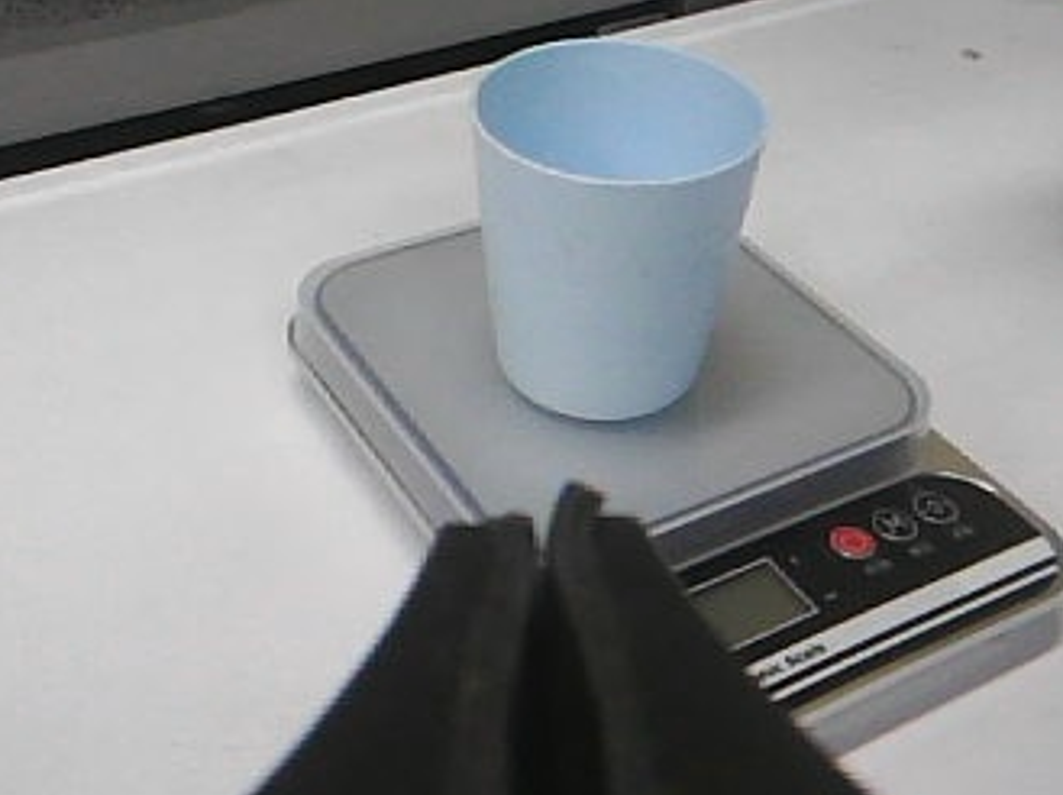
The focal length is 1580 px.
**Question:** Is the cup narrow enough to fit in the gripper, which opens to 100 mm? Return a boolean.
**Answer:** true

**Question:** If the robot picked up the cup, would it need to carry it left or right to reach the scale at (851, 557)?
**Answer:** right

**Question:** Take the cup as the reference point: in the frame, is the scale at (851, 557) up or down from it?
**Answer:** down

